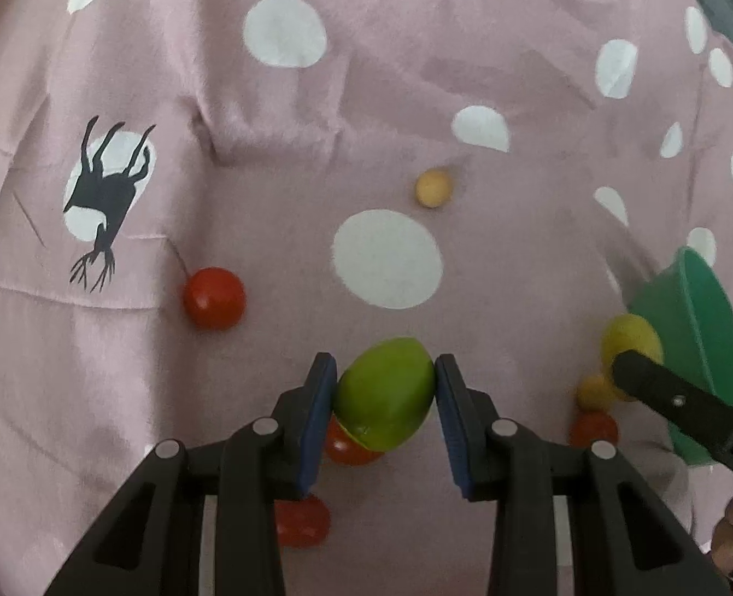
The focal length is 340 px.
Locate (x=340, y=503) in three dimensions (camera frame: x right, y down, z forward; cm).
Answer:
(-1.3, 9.0, 12.7)

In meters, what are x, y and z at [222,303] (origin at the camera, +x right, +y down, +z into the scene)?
(-0.063, 0.003, 0.137)

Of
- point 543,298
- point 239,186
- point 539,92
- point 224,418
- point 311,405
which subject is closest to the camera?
point 311,405

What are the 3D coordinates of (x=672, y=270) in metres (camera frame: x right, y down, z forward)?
(0.235, -0.017, 0.177)

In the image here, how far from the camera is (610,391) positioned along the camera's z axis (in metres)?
0.162

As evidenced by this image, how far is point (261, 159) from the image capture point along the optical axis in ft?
0.623

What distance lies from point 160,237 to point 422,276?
5.68 inches

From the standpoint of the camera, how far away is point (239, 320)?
0.482ft

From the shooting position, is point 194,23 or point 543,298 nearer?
point 194,23

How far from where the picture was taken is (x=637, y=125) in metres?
0.271

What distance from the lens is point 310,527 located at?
4.09 inches

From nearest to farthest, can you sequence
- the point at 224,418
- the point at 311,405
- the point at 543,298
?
the point at 311,405
the point at 224,418
the point at 543,298

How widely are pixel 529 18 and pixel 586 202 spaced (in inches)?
8.16

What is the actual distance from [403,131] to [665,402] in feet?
0.732

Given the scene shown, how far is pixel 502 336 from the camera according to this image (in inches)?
7.54

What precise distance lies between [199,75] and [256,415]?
19.0 cm

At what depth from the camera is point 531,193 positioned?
23.9 cm

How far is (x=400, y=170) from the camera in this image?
221 mm

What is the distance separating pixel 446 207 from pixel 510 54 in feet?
0.527

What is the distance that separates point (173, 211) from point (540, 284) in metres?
0.233

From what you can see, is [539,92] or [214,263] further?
[539,92]

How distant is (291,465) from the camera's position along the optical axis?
7.2 centimetres

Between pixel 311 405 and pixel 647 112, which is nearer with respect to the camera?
pixel 311 405
